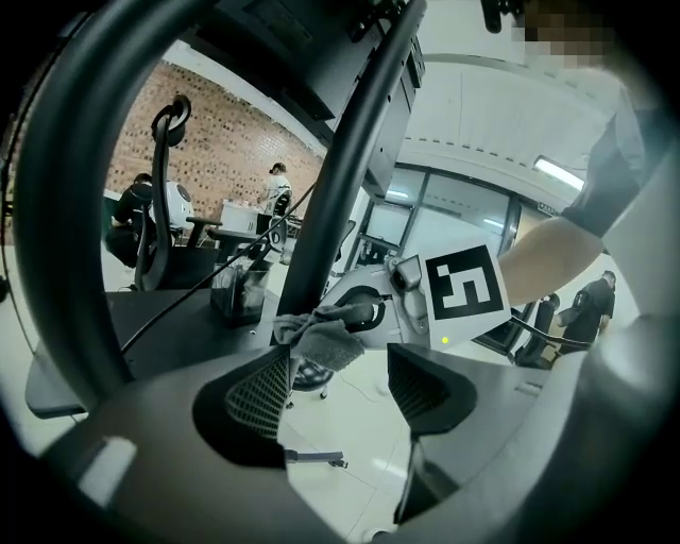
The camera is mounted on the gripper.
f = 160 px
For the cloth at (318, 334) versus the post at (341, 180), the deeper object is the post.
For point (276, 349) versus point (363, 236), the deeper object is point (363, 236).
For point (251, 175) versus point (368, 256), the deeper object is point (368, 256).
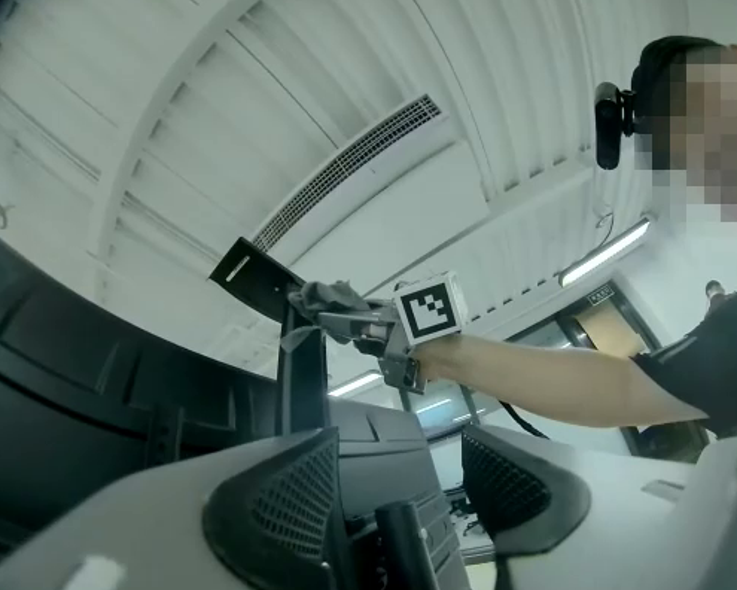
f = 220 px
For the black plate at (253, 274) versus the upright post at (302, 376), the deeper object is the black plate.
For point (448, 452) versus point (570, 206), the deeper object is point (448, 452).
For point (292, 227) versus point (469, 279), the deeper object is point (469, 279).
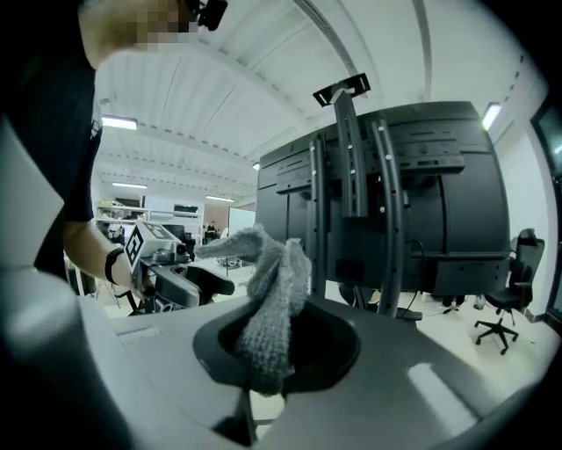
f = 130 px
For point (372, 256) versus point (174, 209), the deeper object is point (174, 209).
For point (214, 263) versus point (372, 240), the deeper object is point (214, 263).
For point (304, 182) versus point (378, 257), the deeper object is point (304, 182).
